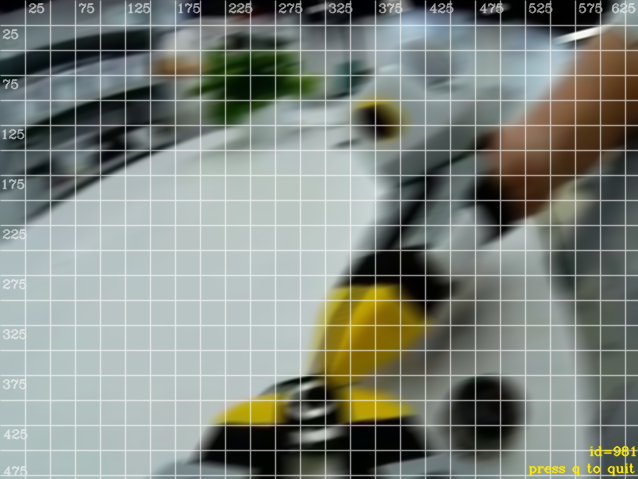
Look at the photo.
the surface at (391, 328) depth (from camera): 0.108 m
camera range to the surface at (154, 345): 0.168 m
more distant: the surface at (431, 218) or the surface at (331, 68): the surface at (331, 68)
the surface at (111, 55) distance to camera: 1.620 m
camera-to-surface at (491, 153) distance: 0.142 m
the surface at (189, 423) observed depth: 0.119 m
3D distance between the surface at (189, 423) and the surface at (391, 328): 0.118 m
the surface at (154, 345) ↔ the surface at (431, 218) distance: 0.194 m
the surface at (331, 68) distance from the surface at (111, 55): 3.313 m
